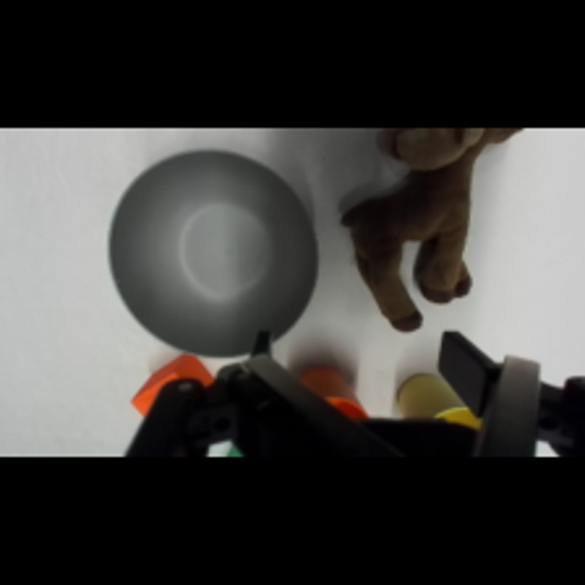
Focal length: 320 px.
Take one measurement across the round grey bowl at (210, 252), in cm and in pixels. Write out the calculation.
Real size: about 17.2 cm
Opposite edges: (123, 297), (301, 209)
Size in the image = sqrt((301 - 123)^2 + (297 - 209)^2) = 199 px
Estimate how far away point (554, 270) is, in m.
0.334
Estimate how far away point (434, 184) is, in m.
0.263
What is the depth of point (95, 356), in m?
0.346
